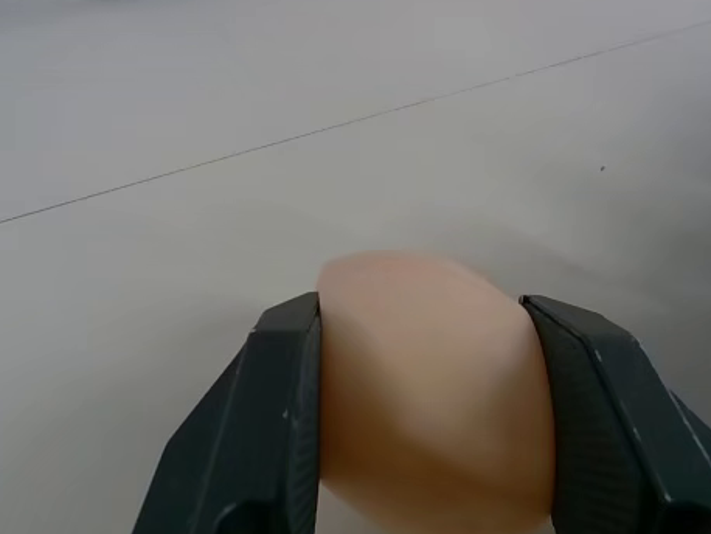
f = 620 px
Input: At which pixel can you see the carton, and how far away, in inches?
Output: This photo doesn't show any carton.
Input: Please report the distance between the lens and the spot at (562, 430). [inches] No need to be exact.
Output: About 3 inches
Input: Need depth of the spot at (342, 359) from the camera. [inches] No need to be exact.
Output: About 3 inches
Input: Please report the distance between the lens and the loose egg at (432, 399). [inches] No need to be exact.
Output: About 3 inches
